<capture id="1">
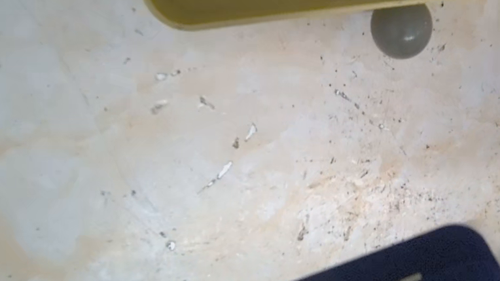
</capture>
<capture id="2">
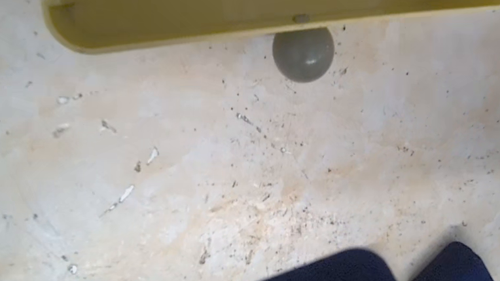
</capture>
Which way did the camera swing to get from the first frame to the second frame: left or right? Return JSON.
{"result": "right"}

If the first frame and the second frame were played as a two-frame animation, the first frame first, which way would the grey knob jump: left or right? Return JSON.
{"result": "left"}

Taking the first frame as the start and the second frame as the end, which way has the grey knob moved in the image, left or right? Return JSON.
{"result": "left"}

